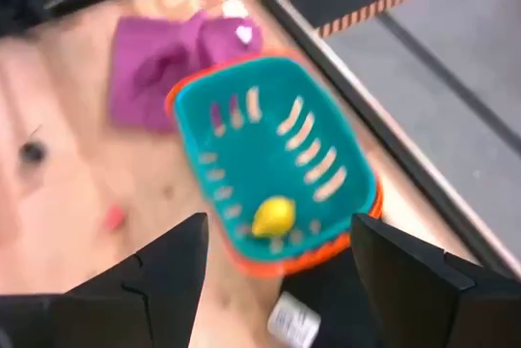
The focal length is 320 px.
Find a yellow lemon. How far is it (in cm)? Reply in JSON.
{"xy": [275, 214], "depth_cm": 36.8}
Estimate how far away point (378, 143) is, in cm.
43.6
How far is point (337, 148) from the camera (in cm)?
37.1
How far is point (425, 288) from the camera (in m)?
0.067
